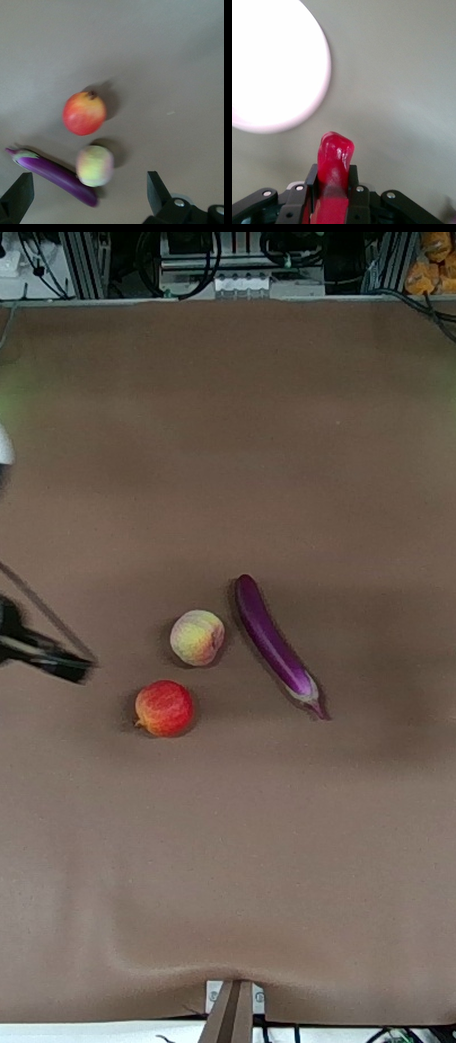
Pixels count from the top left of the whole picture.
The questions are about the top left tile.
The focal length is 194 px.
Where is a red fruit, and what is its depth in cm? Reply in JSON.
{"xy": [84, 113], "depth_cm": 33.3}
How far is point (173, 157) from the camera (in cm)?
39.2
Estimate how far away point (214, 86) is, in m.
0.33
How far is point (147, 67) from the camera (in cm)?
34.2
